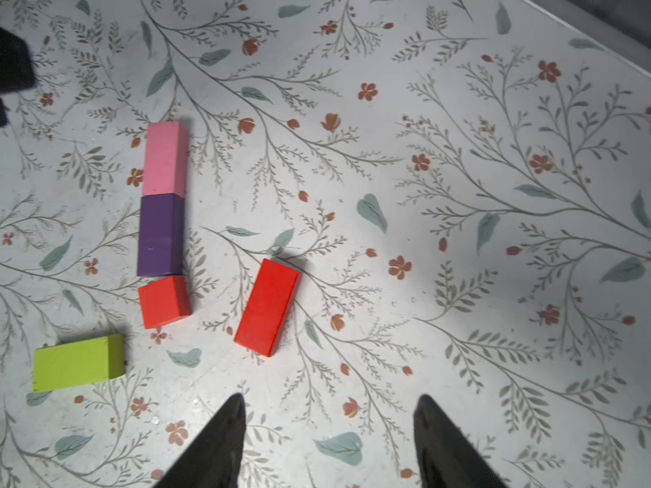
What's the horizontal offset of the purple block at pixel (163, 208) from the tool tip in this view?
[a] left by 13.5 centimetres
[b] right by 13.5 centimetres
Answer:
[a] left by 13.5 centimetres
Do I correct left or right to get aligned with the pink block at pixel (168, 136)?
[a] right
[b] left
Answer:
[b] left
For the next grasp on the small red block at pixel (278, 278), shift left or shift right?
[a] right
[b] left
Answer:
[b] left
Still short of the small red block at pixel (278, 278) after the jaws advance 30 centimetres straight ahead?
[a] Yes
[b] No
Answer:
[b] No
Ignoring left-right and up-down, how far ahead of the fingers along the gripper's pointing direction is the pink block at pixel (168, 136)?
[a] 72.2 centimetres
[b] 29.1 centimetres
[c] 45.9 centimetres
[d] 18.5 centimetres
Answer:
[d] 18.5 centimetres
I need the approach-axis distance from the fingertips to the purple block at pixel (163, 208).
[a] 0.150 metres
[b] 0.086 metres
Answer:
[a] 0.150 metres
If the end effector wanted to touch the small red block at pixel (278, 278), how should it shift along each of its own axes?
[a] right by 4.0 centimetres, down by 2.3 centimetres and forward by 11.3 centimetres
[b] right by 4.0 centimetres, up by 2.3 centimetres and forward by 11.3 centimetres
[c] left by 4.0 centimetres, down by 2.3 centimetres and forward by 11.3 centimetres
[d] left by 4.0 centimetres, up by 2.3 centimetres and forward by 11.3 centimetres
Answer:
[c] left by 4.0 centimetres, down by 2.3 centimetres and forward by 11.3 centimetres
